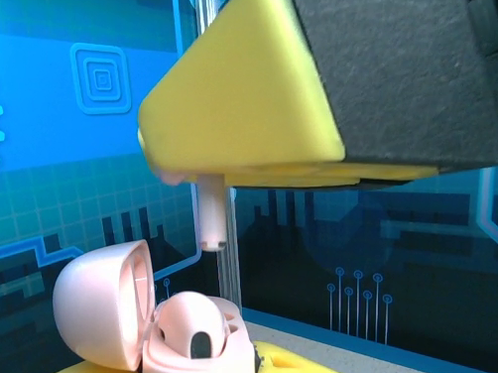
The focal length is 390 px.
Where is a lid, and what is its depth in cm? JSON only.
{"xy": [105, 290], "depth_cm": 6.5}
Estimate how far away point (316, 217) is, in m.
0.783
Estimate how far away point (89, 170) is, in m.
0.668
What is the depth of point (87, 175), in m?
0.666
